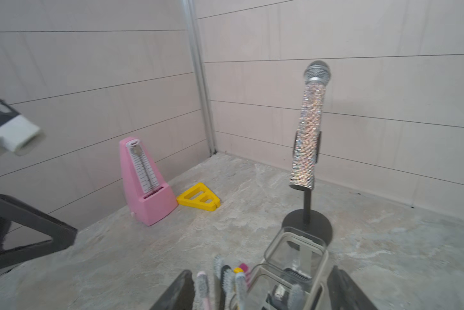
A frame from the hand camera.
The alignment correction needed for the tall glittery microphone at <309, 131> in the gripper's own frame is 0.079 metres right and 0.042 metres down.
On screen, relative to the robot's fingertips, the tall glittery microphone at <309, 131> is higher.
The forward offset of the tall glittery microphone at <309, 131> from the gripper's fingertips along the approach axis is 0.285 metres.
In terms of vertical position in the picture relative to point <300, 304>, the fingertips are further up.
